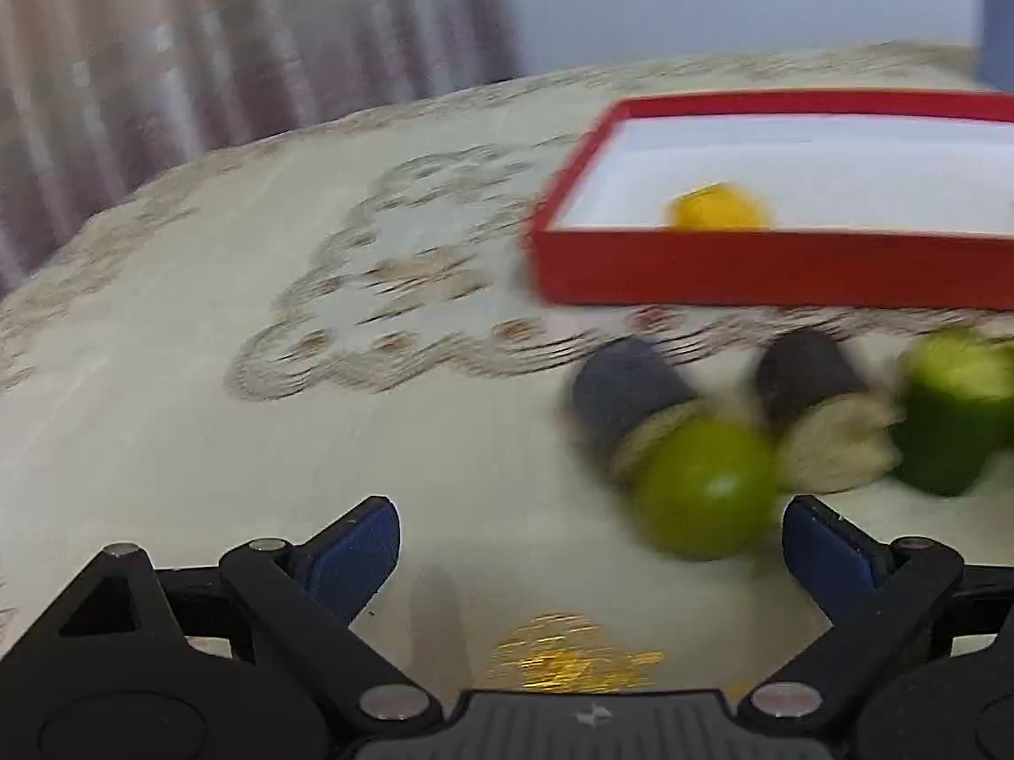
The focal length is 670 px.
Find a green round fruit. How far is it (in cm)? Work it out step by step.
Position in the image: (704, 498)
Edge pixels: (699, 559), (713, 419)
Size in pixels = √((713 - 699)² + (559 - 419)²) = 141 px
Actual size ≈ 3.3 cm
Depth = focal length × actual size / size in pixels = 670 × 3.3 / 141 = 15.7 cm
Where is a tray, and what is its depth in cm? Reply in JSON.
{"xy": [892, 200], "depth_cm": 30.0}
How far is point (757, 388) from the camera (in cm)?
17.2
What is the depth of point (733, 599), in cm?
14.4
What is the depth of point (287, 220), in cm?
41.3
